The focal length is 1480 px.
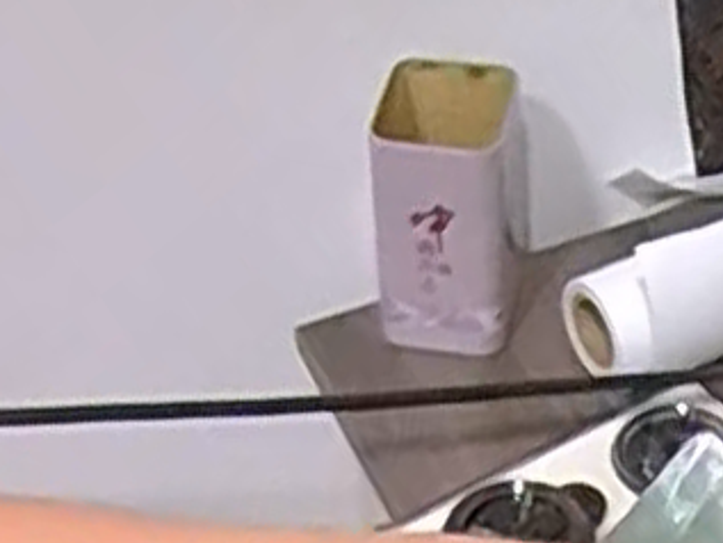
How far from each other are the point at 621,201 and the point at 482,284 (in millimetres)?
141

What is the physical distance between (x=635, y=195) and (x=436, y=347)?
6.13 inches

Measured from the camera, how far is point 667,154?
756 millimetres

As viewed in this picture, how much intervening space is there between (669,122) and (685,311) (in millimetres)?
143

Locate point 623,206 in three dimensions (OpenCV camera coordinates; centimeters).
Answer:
(13.6, -3.4, 75.8)

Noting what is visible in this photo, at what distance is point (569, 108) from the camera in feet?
2.39

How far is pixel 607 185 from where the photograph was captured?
751mm

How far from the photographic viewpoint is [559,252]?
742 mm

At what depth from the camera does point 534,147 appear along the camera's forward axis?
28.78 inches

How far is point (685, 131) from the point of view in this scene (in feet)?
2.47

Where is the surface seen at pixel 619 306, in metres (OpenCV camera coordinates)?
(0.112, 0.015, 0.637)

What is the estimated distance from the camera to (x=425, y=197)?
62.8 centimetres

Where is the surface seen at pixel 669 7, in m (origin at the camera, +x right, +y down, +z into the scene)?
(0.151, -0.129, 0.710)

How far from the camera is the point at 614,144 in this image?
74.2 cm

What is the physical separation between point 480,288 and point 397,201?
0.180ft

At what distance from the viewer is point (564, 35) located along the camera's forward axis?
0.71 m

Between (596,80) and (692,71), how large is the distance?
0.05m
